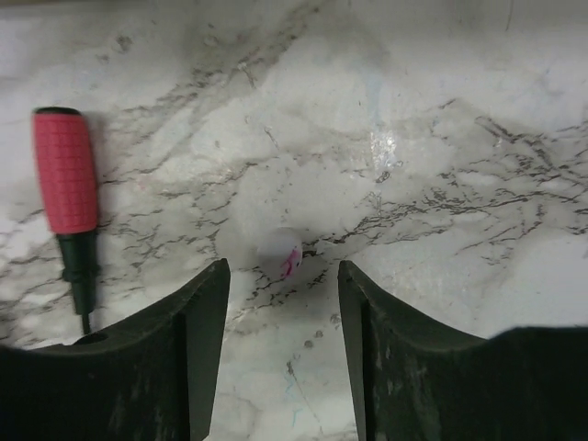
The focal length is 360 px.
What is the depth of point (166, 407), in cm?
8.0
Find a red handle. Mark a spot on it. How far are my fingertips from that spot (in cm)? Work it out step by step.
Where the fingertips would meet: pixel (282, 270), depth ≈ 14.9 cm
Red handle: pixel (60, 130), depth ≈ 15.4 cm
Ahead = object depth − fingertip depth = 15.4 − 14.9 = 0.5 cm
Right of the fingertips ≈ -9.6 cm
Down from the fingertips ≈ -5.9 cm
Total distance = √(ahead² + right² + down²) = √(0.5² + (-9.6)² + (-5.9)²) = 11.3 cm
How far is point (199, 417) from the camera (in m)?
0.10
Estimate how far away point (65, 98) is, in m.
0.17
